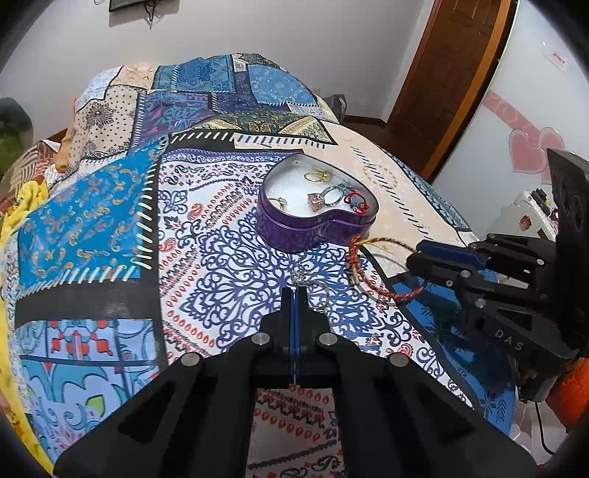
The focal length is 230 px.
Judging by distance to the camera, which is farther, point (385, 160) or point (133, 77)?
point (133, 77)

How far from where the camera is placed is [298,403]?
0.10m

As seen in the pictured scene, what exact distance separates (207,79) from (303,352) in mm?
748

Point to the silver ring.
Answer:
(313, 291)

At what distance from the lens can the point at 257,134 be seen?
26.8cm

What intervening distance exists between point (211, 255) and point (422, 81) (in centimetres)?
215.8

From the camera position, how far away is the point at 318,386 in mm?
69

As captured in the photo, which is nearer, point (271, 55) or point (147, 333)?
point (147, 333)

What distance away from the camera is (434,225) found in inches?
9.70

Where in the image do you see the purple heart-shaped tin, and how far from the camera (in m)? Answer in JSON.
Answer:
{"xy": [317, 228], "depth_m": 0.162}

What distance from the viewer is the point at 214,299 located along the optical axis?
138 millimetres

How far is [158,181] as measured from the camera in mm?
179

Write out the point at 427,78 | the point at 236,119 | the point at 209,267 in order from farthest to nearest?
1. the point at 427,78
2. the point at 236,119
3. the point at 209,267

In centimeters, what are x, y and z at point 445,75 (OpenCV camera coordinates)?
(119.7, -129.2, 115.1)

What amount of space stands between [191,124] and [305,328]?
0.38m

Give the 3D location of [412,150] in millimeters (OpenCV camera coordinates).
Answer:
(1030, -757, 1691)

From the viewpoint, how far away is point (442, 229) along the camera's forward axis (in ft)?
0.80

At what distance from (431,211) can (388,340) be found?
214 mm

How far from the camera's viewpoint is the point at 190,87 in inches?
19.83
